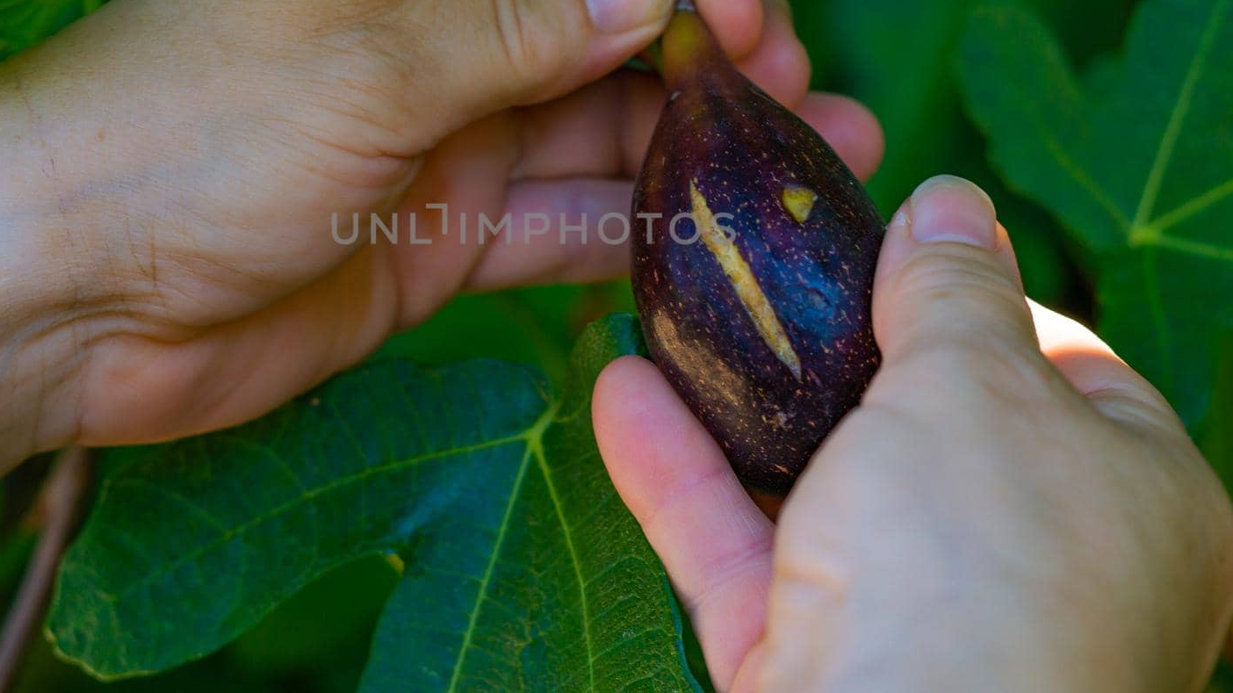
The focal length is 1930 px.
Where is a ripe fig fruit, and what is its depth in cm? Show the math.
Pixel: (752, 263)
Opposite edges: (692, 15), (794, 479)
Apparent size = √((794 - 692)² + (479 - 15)²) = 475 px
True size ≈ 7.3 cm
Depth = focal length × true size / apparent size = 1930 × 7.3 / 475 = 29.7 cm
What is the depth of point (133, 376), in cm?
34.3
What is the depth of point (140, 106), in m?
0.316
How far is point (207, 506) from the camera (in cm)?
33.7
